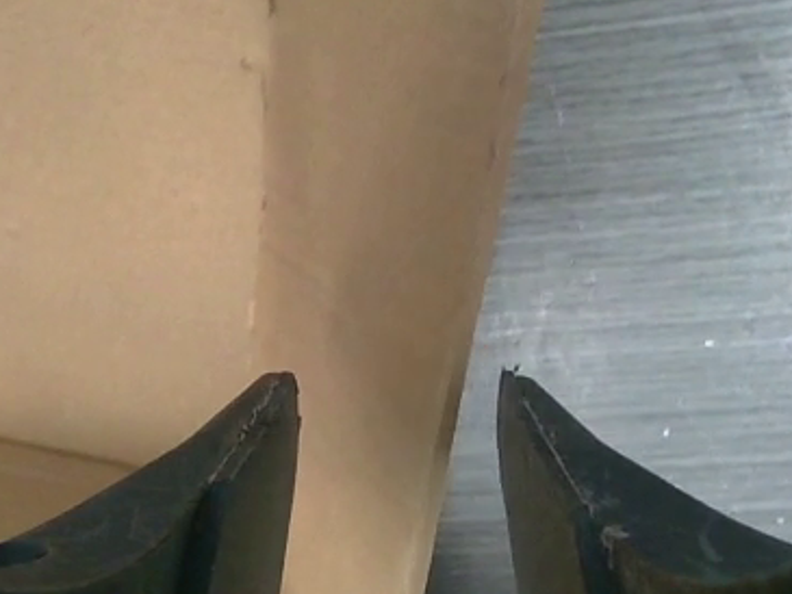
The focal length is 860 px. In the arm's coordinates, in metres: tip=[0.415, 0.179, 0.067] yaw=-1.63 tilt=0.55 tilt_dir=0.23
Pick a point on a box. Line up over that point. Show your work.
Box: pixel (126, 59)
Spot straight below the gripper: (433, 282)
Offset right in the picture ≈ -0.069 m
Offset up in the picture ≈ 0.051 m
Picture right, in the arm's axes = (cos(yaw), sin(yaw)) = (cos(-1.63), sin(-1.63)) = (-0.059, -0.998)
Picture up, in the arm's axes = (-sin(yaw), cos(yaw)) = (0.998, -0.059)
Move = offset right × picture right + offset up × picture up = -0.069 × (-0.059, -0.998) + 0.051 × (0.998, -0.059) = (0.055, 0.066) m
New position = tip + move = (0.415, 0.179) + (0.055, 0.066) = (0.470, 0.245) m
Length of the move = √(0.055² + 0.066²) = 0.086 m
Lined up before the move (within 0.02 m)? 0.086 ≥ 0.02, so no
